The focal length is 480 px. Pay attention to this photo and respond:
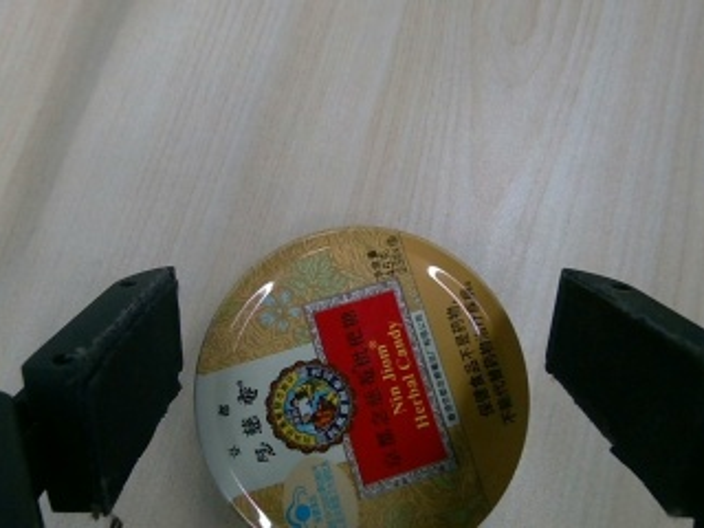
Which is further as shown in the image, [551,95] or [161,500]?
[551,95]

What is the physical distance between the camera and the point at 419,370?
0.101 metres

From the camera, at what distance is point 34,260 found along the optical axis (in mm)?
119

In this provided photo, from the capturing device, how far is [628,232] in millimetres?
139

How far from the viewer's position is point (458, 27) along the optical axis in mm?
145

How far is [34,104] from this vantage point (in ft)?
0.414

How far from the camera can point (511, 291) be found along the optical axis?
0.433 ft

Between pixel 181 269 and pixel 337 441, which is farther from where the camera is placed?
pixel 181 269

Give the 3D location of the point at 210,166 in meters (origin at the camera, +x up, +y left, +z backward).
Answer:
(0.027, 0.039, -0.129)

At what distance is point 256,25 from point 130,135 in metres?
0.049

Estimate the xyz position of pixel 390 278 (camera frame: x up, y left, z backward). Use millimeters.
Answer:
(-3, -8, -104)

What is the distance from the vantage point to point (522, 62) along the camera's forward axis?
0.145m

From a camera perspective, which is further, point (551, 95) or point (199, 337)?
point (551, 95)

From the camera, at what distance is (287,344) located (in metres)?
0.099

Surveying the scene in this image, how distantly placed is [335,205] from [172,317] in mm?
59

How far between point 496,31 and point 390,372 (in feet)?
0.357

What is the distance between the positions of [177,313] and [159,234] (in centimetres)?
4.3
